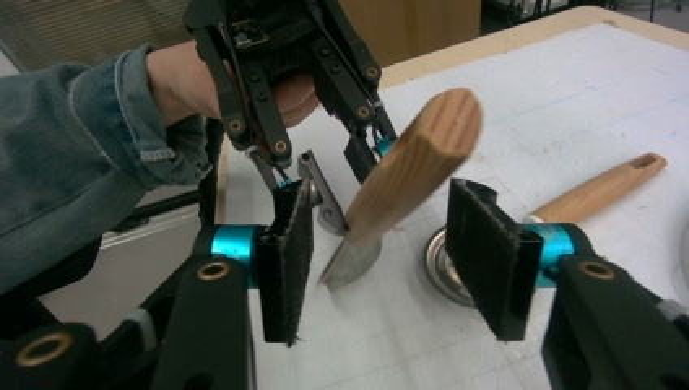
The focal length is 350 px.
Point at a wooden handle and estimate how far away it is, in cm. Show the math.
Location: (577, 203)
Opposite edges: (590, 179), (605, 206)
Size in the image = √((605 - 590)² + (206 - 179)²) = 31 px
Physical size ≈ 2.1 cm
Depth = focal length · physical size / size in the image = 350 · 2.1 / 31 = 23.7 cm
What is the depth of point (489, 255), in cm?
8.3
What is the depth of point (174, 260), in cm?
122.6
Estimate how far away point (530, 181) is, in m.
0.286
